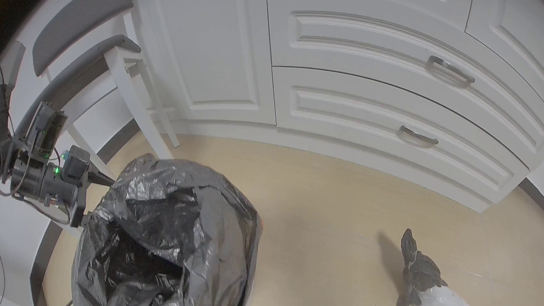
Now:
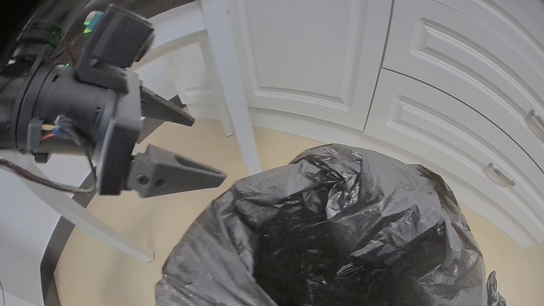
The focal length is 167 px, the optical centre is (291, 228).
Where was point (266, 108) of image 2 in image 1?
[201, 119]
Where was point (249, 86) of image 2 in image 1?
[185, 102]
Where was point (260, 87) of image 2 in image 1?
[193, 102]
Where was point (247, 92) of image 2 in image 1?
[185, 108]
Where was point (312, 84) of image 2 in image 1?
[228, 93]
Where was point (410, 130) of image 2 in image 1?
[313, 114]
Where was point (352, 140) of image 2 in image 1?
[271, 134]
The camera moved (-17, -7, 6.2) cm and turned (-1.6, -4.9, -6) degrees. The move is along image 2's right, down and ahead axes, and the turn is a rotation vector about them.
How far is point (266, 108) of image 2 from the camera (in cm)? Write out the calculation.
Same point in image 1: (201, 119)
Lens distortion: too large to triangulate
Depth: about 47.4 cm
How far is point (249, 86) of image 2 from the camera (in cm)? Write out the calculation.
Same point in image 1: (185, 102)
Lens distortion: too large to triangulate
Depth: about 42.0 cm
